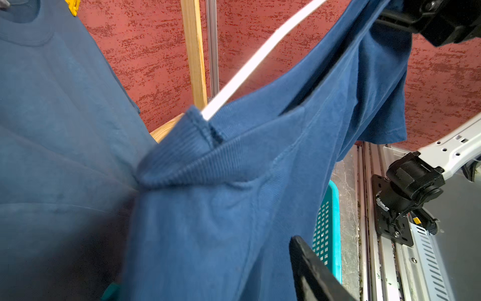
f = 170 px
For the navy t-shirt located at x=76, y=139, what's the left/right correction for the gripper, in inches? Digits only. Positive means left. +7.7
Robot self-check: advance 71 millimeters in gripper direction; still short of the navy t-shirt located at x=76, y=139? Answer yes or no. yes
